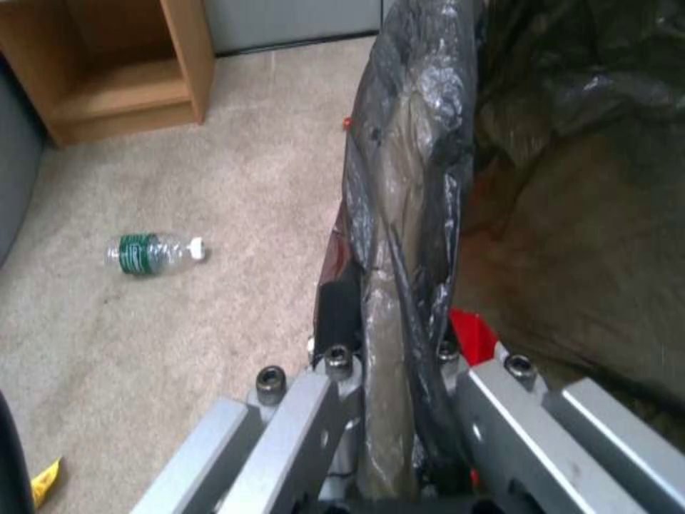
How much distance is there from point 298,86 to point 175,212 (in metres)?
0.515

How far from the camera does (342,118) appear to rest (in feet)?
3.331

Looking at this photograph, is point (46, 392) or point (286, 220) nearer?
point (46, 392)

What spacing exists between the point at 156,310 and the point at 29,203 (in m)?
0.476

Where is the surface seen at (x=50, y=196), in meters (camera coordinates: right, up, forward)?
(-0.738, 0.125, 0.869)

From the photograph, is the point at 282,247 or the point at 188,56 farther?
the point at 188,56

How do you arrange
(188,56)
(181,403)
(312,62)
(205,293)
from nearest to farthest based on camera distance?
1. (181,403)
2. (205,293)
3. (188,56)
4. (312,62)

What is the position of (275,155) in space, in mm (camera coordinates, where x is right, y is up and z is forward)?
(-183, 215, 937)

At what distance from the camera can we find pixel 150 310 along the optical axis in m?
0.682

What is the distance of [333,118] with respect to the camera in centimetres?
102.0

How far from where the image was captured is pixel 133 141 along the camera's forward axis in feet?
3.268

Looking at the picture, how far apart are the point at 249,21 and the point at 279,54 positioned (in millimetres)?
126

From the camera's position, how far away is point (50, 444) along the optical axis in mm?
544

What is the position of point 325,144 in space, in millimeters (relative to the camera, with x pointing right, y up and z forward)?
(-48, 240, 952)

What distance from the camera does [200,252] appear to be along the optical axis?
74.1cm

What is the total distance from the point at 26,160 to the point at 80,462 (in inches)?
26.18

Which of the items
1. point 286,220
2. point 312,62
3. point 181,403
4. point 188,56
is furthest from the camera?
point 312,62

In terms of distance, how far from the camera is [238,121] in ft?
3.378

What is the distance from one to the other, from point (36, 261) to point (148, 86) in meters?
0.484

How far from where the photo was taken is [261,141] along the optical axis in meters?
0.971

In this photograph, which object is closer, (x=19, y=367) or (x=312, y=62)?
(x=19, y=367)

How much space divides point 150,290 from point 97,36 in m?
0.849

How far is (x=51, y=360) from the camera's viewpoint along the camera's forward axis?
0.623 metres
